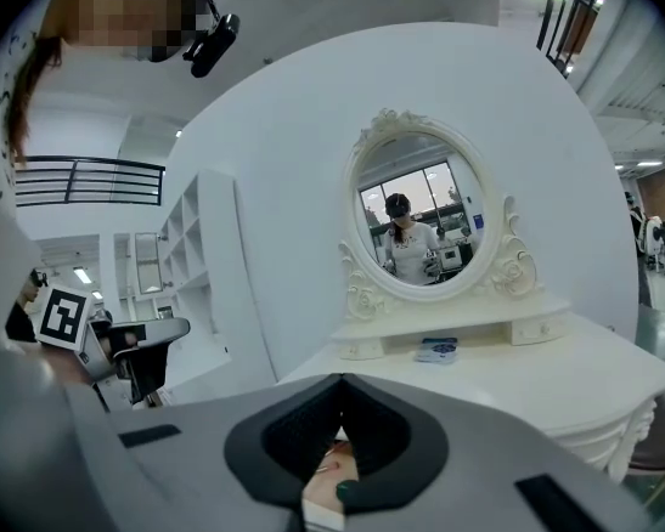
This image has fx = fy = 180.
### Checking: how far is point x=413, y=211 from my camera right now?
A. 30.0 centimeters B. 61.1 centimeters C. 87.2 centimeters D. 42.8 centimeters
B

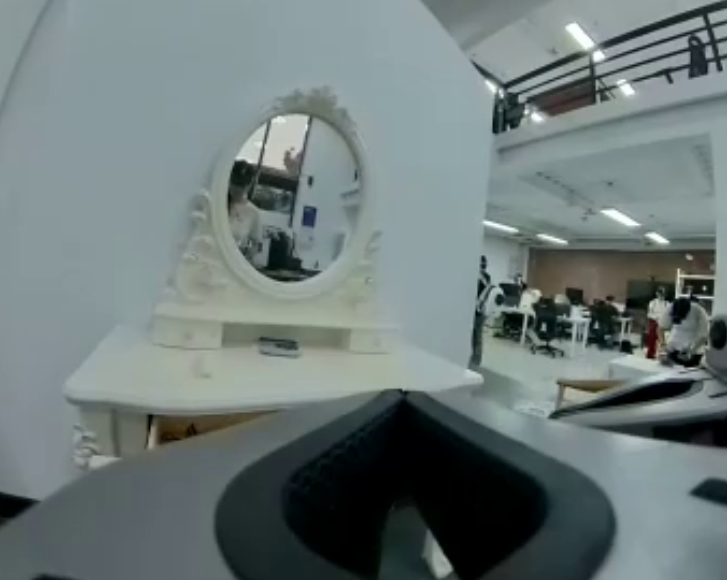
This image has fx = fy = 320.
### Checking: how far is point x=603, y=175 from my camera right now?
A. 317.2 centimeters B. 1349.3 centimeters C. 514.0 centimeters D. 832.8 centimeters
A

